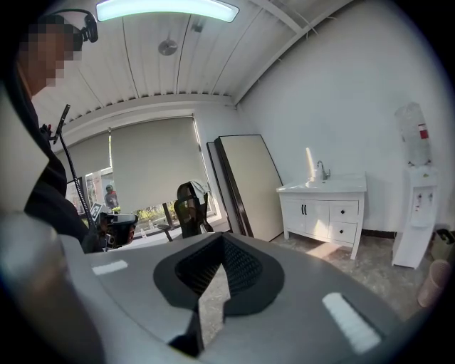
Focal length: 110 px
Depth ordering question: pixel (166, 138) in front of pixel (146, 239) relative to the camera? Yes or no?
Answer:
No
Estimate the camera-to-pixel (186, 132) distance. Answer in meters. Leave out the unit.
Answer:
2.08
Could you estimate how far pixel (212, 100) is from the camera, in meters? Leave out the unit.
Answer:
2.04
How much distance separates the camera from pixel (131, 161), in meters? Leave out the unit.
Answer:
1.59
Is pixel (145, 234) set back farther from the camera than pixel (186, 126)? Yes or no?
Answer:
No
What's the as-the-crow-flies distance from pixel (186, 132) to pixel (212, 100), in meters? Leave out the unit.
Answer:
0.94
